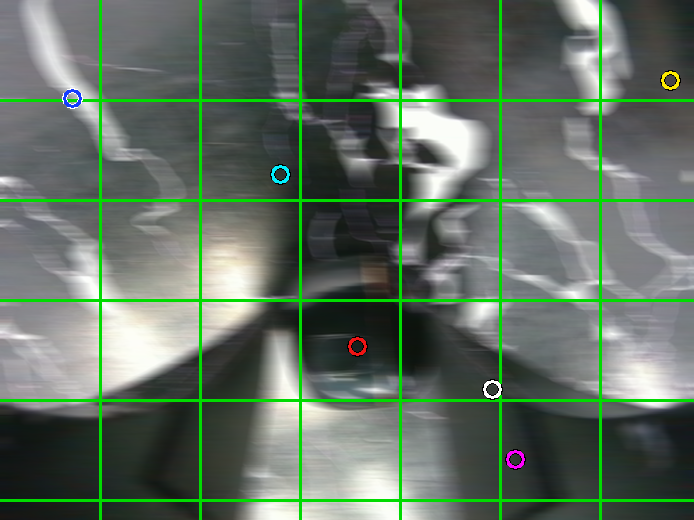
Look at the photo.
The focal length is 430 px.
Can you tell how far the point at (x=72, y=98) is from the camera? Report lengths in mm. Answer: About 129 mm.
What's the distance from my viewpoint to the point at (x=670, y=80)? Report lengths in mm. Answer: Roughly 127 mm from the viewpoint.
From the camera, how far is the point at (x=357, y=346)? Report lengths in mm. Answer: Estimated at 128 mm.
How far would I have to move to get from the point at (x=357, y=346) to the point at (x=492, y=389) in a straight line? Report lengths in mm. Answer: Approximately 55 mm.
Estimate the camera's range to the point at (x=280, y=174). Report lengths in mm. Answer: It's roughly 137 mm from the lens.
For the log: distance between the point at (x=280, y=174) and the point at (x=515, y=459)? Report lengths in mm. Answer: Straight line: 104 mm.
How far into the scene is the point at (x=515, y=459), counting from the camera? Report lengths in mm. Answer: Maybe 66 mm.
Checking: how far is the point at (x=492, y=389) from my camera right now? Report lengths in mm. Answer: 79 mm, roughly.
